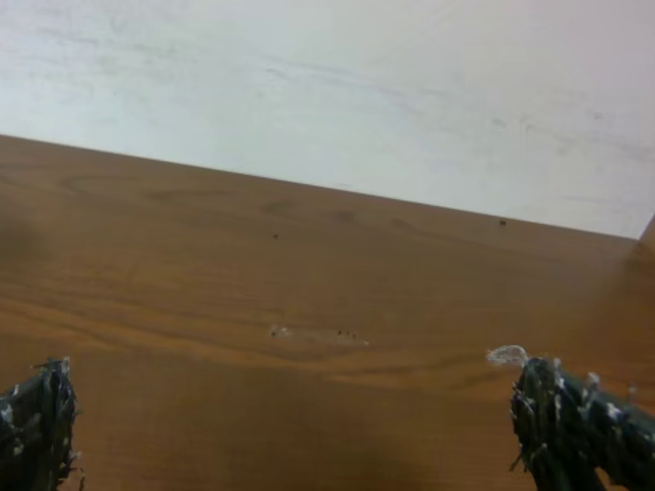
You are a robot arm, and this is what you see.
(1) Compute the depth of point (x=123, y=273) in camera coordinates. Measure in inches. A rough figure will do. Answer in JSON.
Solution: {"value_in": 15}
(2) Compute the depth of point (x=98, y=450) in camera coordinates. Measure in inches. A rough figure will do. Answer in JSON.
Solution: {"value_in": 9}
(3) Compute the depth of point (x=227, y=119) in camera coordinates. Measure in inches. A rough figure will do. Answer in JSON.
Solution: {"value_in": 22}
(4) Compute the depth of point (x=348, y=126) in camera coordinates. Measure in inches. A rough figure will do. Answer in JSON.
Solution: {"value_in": 23}
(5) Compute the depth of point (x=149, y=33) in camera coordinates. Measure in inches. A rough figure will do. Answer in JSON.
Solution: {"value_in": 20}
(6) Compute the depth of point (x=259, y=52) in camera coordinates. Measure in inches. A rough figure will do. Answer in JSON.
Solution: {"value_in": 21}
